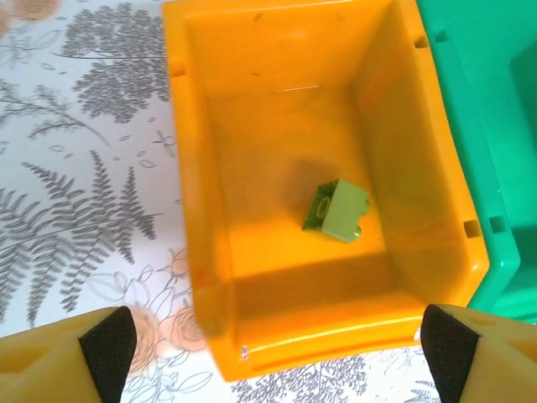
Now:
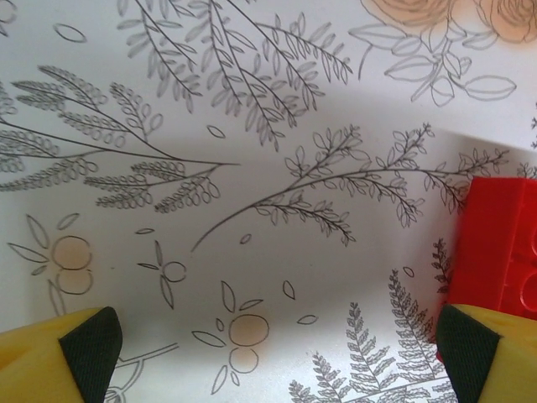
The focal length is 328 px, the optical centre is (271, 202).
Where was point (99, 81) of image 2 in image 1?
out of view
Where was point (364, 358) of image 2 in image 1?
out of view
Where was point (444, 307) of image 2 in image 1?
on the gripper
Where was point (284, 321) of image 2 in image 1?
out of view
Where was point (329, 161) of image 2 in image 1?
out of view
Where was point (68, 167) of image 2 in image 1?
out of view
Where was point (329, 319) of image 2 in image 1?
out of view
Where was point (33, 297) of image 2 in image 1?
out of view
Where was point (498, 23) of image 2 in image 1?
[186, 344]
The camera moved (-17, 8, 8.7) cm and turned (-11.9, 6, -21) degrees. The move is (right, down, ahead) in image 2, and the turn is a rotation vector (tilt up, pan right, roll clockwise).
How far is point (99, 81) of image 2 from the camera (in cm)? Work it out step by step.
Same point in image 1: out of view, so can't triangulate
Depth ~ 9.2 cm
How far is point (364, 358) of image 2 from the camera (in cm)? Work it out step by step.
Same point in image 1: out of view, so can't triangulate
Depth ~ 11.3 cm
